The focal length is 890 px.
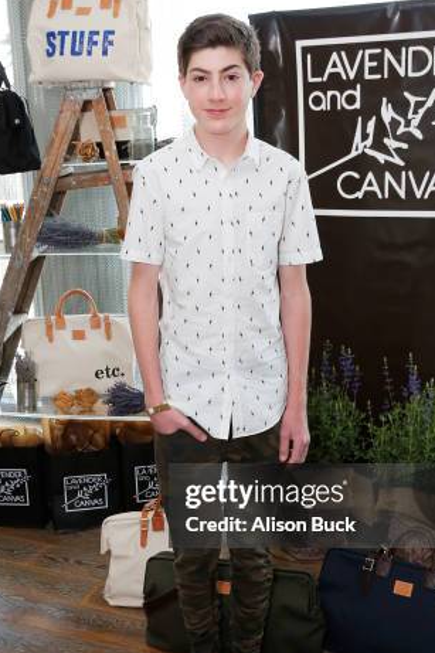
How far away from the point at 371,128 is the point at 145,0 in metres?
0.79

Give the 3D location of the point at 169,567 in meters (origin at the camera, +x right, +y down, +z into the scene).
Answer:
(-0.13, 0.64, 2.34)

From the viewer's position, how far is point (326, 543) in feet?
9.28

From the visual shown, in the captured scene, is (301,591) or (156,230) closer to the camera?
(156,230)

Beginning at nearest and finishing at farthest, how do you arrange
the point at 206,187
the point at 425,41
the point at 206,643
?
the point at 206,187 → the point at 206,643 → the point at 425,41

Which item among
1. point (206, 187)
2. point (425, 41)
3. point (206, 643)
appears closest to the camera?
point (206, 187)

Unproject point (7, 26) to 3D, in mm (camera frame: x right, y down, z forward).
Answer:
(-907, -1299, 3943)

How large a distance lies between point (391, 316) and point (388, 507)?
25.2 inches

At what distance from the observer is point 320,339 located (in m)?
3.03

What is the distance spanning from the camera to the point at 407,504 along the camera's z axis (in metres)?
2.67

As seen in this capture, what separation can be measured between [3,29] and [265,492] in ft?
8.83

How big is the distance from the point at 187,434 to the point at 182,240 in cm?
41

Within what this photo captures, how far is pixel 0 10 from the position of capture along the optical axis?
3.95 meters

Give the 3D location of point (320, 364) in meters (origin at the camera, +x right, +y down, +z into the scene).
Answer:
(0.36, 0.13, 3.06)

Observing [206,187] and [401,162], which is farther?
[401,162]

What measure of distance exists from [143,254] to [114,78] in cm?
103

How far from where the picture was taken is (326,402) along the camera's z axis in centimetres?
288

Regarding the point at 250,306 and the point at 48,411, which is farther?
the point at 48,411

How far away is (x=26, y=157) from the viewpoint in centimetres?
290

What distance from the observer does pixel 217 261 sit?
5.97ft

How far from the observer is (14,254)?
9.51 feet

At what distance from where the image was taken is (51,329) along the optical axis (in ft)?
9.58

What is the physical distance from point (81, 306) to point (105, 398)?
3.73ft
